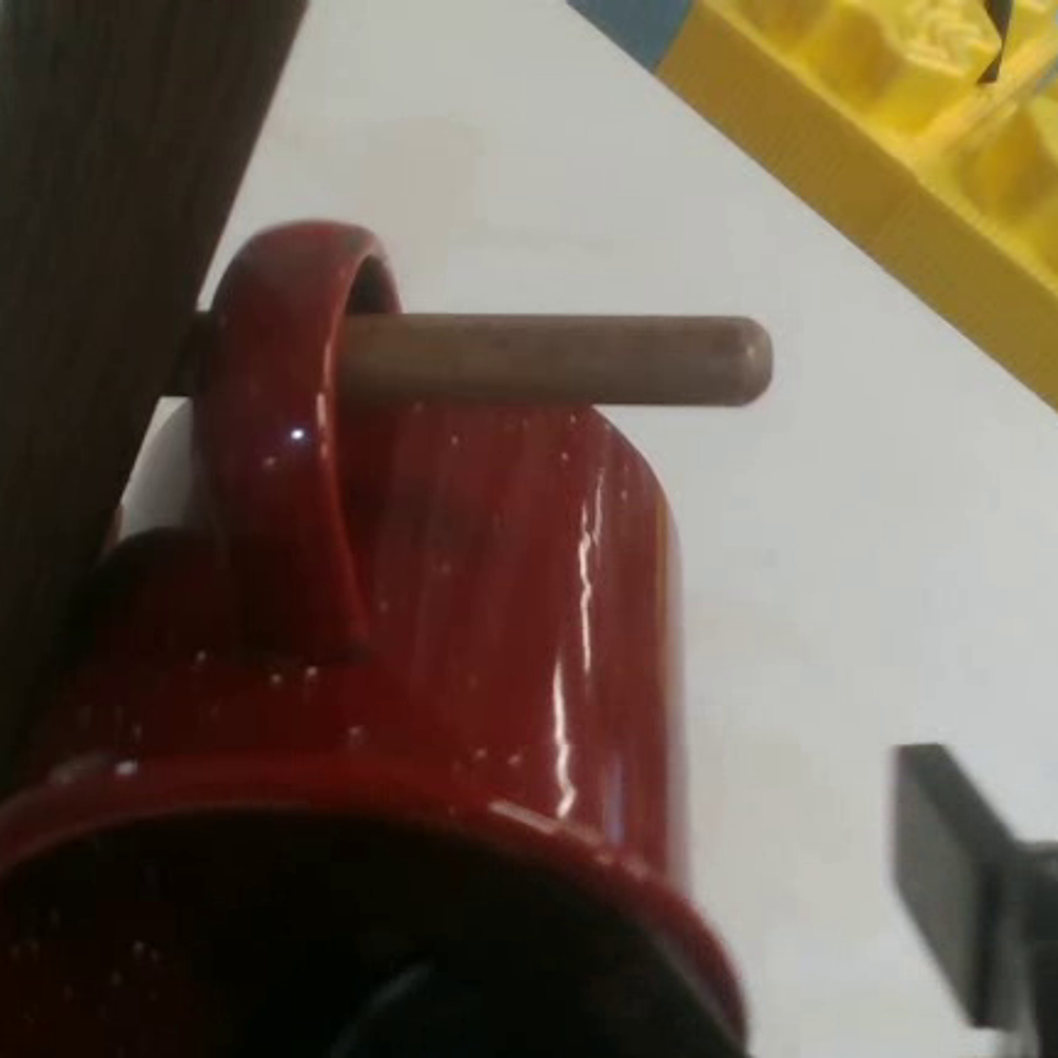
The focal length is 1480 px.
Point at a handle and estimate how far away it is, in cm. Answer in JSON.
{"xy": [295, 282], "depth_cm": 15.8}
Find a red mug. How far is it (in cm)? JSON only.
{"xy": [415, 630], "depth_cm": 16.4}
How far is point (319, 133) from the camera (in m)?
0.432
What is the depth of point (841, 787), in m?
0.361
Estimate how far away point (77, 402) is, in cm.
15.1
